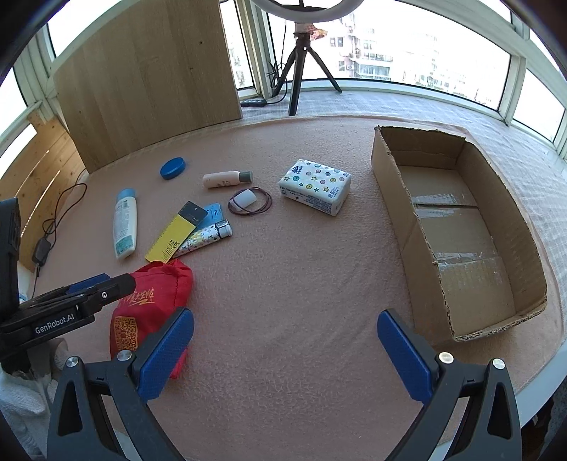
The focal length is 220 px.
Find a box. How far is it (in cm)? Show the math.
Location: (319, 186)
Edge pixels: (286, 172), (346, 196)
Size in the image = sqrt((346 - 286)^2 + (196 - 172)^2) = 65 px
Real size ≈ 7.7 cm
Distance from the camera = focal length * real size / size in the image = 220 * 7.7 / 65 = 26.1 cm
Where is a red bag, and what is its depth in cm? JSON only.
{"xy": [164, 287], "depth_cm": 18.3}
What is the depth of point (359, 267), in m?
0.213
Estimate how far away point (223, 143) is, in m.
0.371
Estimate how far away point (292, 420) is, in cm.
14.6
